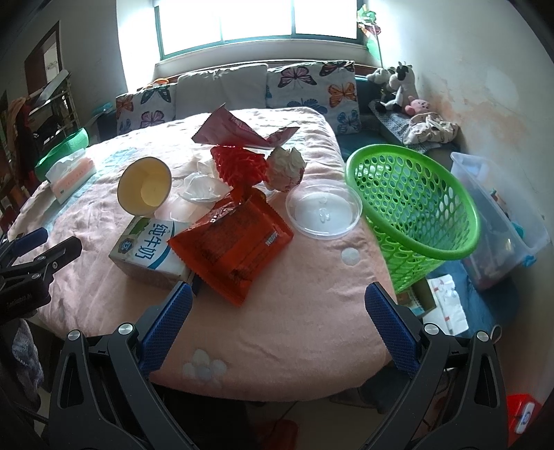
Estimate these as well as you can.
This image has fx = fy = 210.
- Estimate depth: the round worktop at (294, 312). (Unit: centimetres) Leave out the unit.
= 18.2
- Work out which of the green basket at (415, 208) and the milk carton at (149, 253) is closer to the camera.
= milk carton
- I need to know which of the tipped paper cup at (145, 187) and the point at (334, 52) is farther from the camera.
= point at (334, 52)
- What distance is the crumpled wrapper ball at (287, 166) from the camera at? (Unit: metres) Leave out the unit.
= 0.260
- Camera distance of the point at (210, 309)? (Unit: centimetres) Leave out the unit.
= 18.4
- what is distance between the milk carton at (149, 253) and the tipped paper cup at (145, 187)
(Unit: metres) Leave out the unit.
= 0.096
